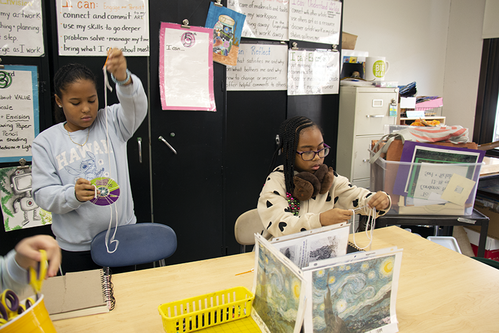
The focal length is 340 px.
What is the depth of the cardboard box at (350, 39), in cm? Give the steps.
Edges: (347, 32), (347, 49)
Physical span ≈ 15.8 cm
Apparent span = 49 − 32 = 17 px
Distance from the camera = focal length × physical span ÷ apparent span = 340 × 15.8 ÷ 17 = 316.0 cm
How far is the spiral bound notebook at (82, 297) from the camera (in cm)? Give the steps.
Edges: (44, 299), (112, 288)
Physical span ≈ 22.6 cm
Apparent span = √((112 − 44)² + (299 − 288)²) = 69 px
Distance from the camera = focal length × physical span ÷ apparent span = 340 × 22.6 ÷ 69 = 111.4 cm
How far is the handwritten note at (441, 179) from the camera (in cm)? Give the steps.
Edges: (418, 175), (465, 176)
Physical span ≈ 26.3 cm
Apparent span = √((465 − 418)² + (176 − 175)²) = 47 px
Distance from the camera = focal length × physical span ÷ apparent span = 340 × 26.3 ÷ 47 = 190.3 cm
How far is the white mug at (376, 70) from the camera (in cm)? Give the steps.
Edges: (365, 65), (389, 65)
Physical span ≈ 21.3 cm
Apparent span = 389 − 365 = 24 px
Distance from the camera = focal length × physical span ÷ apparent span = 340 × 21.3 ÷ 24 = 301.8 cm
